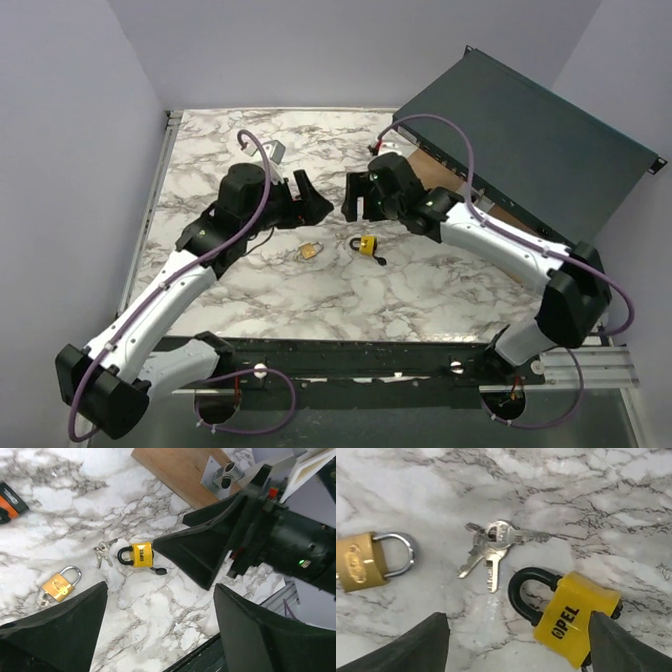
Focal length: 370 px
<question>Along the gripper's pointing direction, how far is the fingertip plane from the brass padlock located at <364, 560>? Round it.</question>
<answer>0.08 m</answer>
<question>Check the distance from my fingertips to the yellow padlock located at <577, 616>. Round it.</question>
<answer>0.06 m</answer>
